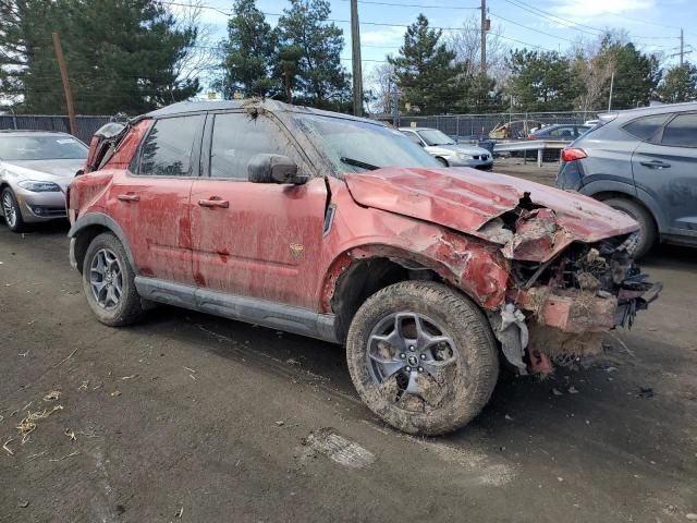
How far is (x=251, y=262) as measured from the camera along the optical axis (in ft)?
11.7

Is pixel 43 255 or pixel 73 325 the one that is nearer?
pixel 73 325

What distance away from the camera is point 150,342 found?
436 centimetres

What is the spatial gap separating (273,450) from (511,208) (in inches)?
70.8

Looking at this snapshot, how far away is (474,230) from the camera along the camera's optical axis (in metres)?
2.68

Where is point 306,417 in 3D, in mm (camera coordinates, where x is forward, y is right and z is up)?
(3207, -248, -925)

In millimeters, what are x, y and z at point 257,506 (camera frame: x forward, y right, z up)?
(2469, -415, -1115)

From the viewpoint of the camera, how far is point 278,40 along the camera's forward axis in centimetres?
3200

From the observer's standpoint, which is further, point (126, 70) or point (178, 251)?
point (126, 70)

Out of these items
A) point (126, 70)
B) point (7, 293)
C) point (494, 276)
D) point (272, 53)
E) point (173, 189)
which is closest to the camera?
point (494, 276)

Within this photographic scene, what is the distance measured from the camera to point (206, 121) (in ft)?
13.0

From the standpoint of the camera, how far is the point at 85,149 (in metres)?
10.2

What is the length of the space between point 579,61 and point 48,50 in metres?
50.4

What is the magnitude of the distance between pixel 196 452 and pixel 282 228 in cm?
137

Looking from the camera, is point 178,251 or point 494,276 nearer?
point 494,276

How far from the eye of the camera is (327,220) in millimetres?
3178

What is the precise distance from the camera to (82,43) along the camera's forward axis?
26.9 metres

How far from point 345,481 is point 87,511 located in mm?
1182

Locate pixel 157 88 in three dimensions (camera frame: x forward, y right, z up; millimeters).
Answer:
(27969, -9871, 8915)

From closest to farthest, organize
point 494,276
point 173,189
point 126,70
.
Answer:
1. point 494,276
2. point 173,189
3. point 126,70

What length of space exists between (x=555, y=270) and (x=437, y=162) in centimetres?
186

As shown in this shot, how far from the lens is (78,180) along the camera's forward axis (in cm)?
485

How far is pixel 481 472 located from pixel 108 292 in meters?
3.46
